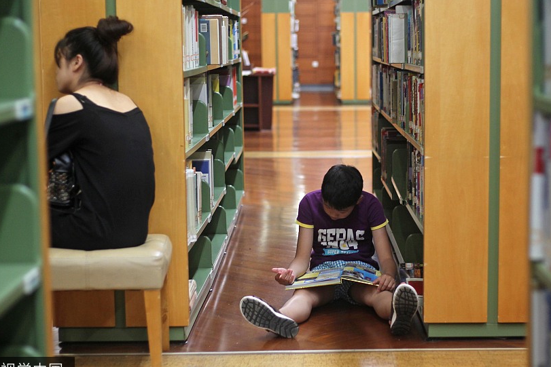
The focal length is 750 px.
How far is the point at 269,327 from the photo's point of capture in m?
3.20

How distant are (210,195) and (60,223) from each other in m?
1.30

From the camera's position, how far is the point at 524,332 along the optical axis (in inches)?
125

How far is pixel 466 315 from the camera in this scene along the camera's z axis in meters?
3.17

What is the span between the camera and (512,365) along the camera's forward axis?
294 cm

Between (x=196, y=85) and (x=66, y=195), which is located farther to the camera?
(x=196, y=85)

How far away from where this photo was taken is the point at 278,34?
1516 cm

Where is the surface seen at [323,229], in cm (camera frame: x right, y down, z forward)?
(23, 22, 363)

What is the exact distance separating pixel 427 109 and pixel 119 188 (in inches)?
49.8

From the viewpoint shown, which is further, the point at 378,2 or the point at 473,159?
the point at 378,2

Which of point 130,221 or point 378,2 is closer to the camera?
point 130,221

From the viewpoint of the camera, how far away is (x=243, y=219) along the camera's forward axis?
573cm

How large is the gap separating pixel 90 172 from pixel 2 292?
1.29 m

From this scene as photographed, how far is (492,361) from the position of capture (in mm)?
2988

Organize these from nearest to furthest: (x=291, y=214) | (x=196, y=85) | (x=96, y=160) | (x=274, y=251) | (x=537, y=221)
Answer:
1. (x=537, y=221)
2. (x=96, y=160)
3. (x=196, y=85)
4. (x=274, y=251)
5. (x=291, y=214)

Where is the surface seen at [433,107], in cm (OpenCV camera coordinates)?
(64, -31, 303)

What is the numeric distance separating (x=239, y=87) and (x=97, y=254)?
353 centimetres

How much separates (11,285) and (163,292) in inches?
59.1

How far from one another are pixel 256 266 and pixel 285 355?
1.42m

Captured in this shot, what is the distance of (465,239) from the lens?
311cm

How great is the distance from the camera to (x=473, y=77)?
9.88 ft

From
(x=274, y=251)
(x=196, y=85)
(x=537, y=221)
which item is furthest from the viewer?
(x=274, y=251)

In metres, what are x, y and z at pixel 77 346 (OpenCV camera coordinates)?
(-0.85, 0.70, 3.23)
